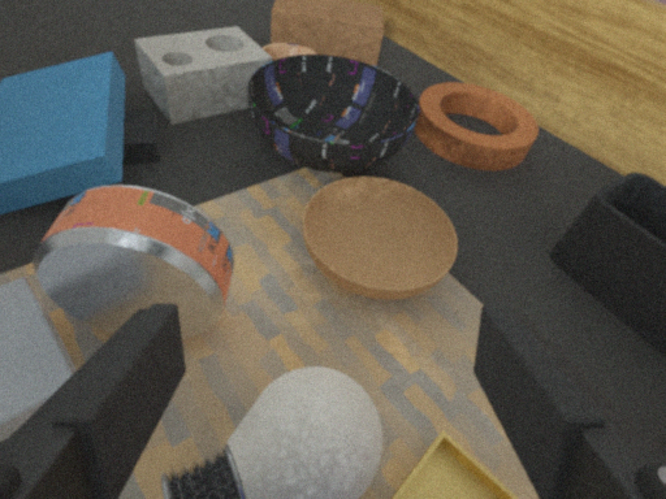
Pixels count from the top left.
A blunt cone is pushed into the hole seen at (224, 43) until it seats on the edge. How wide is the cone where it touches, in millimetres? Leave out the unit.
34
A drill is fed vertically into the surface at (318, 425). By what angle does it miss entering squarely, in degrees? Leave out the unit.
10
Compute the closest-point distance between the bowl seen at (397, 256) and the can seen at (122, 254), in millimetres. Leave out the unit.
48
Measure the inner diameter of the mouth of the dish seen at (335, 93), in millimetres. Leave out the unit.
136
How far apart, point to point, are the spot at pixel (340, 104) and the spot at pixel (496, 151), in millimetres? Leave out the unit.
149
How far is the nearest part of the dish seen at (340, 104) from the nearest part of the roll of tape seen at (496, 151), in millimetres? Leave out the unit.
26
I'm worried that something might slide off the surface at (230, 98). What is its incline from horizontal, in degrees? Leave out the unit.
90
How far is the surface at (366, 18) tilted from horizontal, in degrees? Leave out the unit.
1
